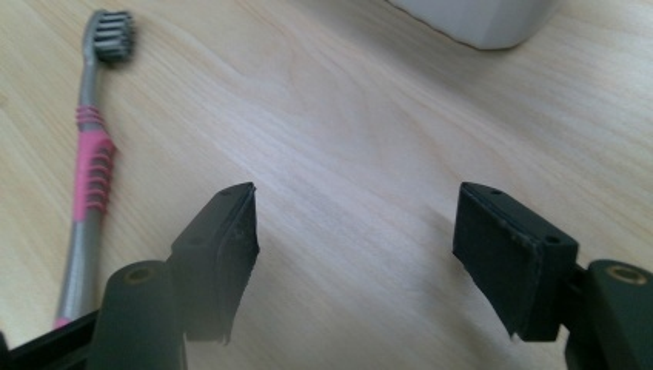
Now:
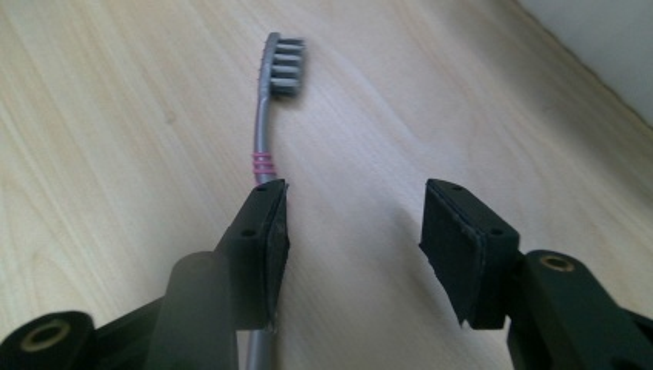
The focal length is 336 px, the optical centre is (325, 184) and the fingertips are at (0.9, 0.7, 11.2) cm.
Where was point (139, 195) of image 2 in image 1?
out of view
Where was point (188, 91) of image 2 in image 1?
[21, 76]
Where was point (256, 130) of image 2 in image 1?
[81, 89]
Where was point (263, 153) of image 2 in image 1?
[87, 105]
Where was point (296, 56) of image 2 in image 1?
[120, 23]
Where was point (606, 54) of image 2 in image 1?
out of view
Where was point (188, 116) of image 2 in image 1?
[21, 97]
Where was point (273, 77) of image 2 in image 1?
[97, 42]
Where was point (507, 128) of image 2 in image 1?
[322, 53]
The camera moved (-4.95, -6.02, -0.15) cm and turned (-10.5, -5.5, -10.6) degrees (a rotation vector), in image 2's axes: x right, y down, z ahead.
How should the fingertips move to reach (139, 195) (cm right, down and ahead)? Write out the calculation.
Same point in image 1: out of view, so can't triangulate
Depth ≈ 14.7 cm
Right of the camera = (x - centre x) × depth / focal length = (139 - 325) × 14.7 / 336 = -8.1 cm
Down from the camera = (y - centre y) × depth / focal length = (195 - 184) × 14.7 / 336 = 0.5 cm
Offset = (right, down, depth) - fingertips = (-8.1, 0.5, 14.7) - (0.9, 0.7, 11.2) = (-9.0, -0.2, 3.5) cm
Would the fingertips close on that exact spot? no
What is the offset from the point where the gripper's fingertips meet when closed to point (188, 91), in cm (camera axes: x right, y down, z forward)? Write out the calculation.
Same point in image 1: (21, 76)
Lens distortion: small
With the camera's turn undone = (21, 76) rotated by (10.5, 5.5, 10.6) degrees = (81, -39)
Parallax in y = -39 - 91 = -130 px
Pixels from centre = -39 - 184 = -223 px
Depth = (focal length × move down - pixels from centre × move ahead) / parallax = (336 × (-6.02) - (-223) × (-0.15)) / (-130) = (-2022.72 - 33.45) / (-130) = -2056.17 / (-130) = 15.8 cm
Right of the camera = (x - centre x) × depth / focal length = (188 - 325) × 15.8 / 336 = -6.4 cm
Down from the camera = (y - centre y) × depth / focal length = (91 - 184) × 15.8 / 336 = -4.4 cm
Offset = (right, down, depth) - fingertips = (-6.4, -4.4, 15.8) - (0.9, 0.7, 11.2) = (-7.3, -5.1, 4.6) cm
Would the fingertips close on that exact spot? no
